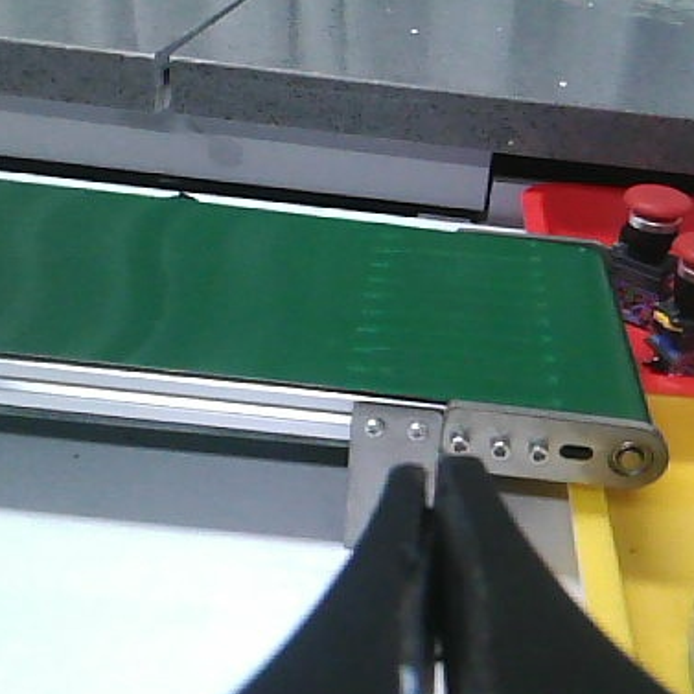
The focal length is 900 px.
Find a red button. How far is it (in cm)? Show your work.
Location: (658, 203)
Edge pixels: (625, 194), (688, 210)
Size in pixels = √((688 - 625)² + (210 - 194)²) = 65 px
Real size ≈ 3.4 cm
Depth = focal length · real size / size in pixels = 900 · 3.4 / 65 = 47.1 cm
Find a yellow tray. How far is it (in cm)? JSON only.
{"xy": [648, 543], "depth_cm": 37.0}
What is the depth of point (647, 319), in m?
0.518
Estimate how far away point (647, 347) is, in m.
0.505
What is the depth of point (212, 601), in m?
0.325
